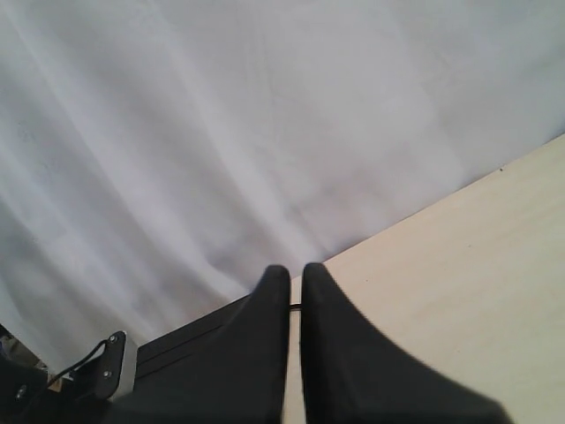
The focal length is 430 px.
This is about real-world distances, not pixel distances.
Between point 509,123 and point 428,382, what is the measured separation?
0.685m

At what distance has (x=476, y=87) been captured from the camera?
638 mm

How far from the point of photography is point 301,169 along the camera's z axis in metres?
0.707

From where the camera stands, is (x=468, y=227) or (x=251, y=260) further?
(x=251, y=260)

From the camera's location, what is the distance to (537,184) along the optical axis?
587 millimetres

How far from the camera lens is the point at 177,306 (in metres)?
0.839

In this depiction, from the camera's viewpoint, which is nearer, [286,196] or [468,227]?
[468,227]

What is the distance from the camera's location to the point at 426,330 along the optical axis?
466mm

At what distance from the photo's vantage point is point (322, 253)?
766 millimetres

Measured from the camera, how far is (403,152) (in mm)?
680

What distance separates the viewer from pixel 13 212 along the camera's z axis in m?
0.784

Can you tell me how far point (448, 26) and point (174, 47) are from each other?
0.393m

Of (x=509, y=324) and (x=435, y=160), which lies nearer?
(x=509, y=324)

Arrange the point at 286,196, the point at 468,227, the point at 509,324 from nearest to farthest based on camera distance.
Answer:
the point at 509,324 → the point at 468,227 → the point at 286,196

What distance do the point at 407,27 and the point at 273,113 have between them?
22.6 cm

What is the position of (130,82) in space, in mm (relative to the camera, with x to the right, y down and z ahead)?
(-233, -173, 674)

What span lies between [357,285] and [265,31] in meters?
0.392

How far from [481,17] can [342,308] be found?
0.636 meters

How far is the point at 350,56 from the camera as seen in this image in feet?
2.083

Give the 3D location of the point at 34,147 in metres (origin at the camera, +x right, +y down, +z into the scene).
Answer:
(-0.410, -0.079, 0.731)

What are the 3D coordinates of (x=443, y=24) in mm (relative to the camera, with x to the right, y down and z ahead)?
(226, -237, 612)

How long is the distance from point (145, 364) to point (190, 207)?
25.6 centimetres

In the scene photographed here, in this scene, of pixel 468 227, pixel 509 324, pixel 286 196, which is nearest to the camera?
pixel 509 324
